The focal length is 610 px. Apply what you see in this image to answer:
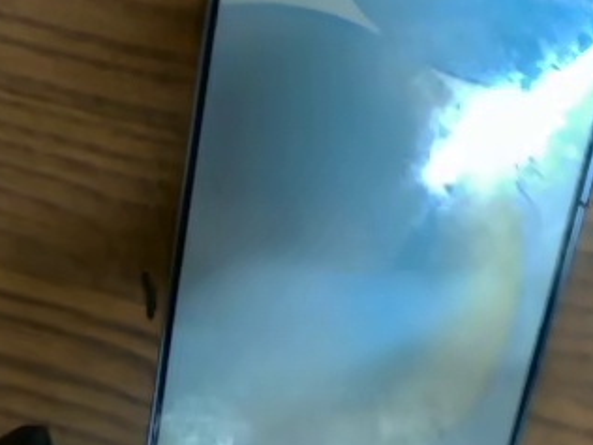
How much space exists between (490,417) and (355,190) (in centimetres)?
5.3

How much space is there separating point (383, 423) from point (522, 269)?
0.041 meters

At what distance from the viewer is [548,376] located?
12.6cm

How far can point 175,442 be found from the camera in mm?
126

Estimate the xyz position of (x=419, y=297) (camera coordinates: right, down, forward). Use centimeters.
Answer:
(2.4, 1.4, 11.6)

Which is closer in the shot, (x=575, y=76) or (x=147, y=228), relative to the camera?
(x=575, y=76)

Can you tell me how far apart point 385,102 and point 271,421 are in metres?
0.067

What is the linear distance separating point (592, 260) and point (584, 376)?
26 millimetres

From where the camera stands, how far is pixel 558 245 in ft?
0.367

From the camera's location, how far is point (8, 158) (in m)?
0.130

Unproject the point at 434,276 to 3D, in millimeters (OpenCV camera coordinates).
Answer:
(26, 10, 115)

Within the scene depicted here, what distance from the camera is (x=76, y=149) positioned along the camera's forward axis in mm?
128

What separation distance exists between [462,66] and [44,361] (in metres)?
0.106

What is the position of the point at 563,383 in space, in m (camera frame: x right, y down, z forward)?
(0.058, 0.035, 0.126)

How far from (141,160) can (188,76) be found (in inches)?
0.77

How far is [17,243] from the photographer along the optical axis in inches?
5.19

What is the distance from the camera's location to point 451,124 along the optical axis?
0.110 m

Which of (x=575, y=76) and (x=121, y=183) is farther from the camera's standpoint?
(x=121, y=183)

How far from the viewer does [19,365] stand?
13.6cm

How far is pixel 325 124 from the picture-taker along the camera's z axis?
11.2 cm
